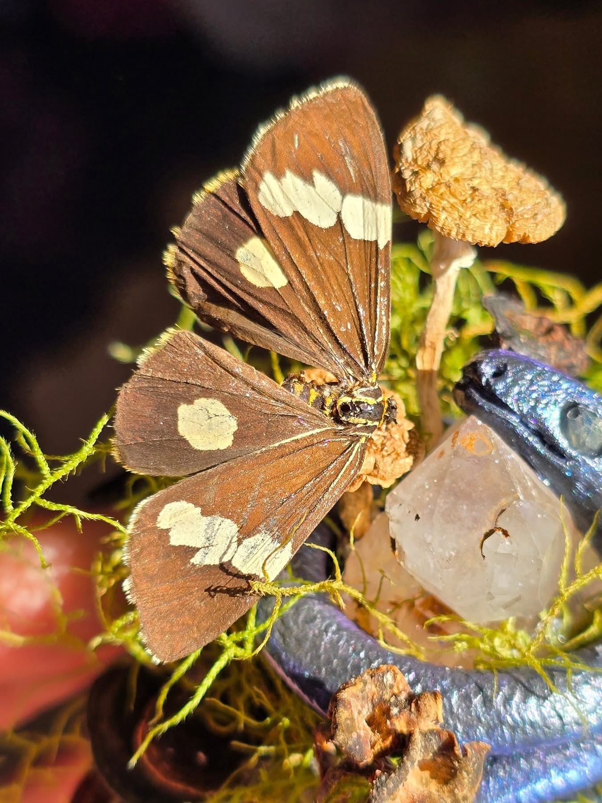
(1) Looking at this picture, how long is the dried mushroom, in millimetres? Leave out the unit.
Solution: 24
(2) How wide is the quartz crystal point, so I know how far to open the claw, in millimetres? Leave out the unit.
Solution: 13
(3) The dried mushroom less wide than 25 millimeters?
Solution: Yes.
